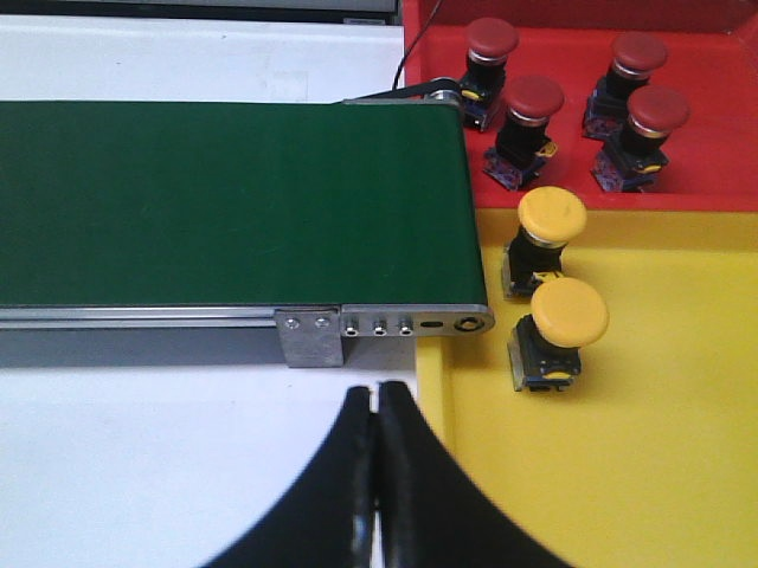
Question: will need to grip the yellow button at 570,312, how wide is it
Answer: 0.036 meters

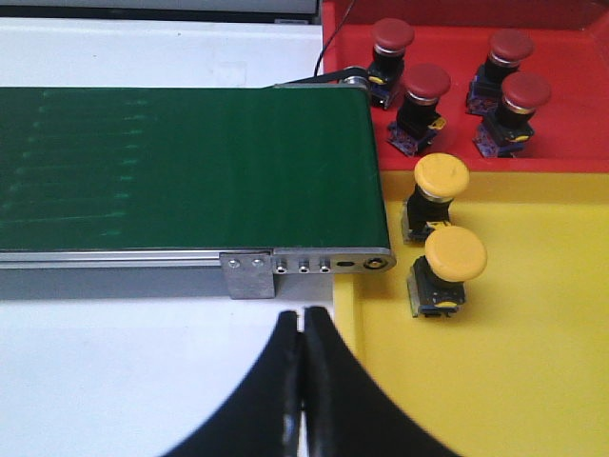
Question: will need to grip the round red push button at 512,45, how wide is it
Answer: 0.036 meters

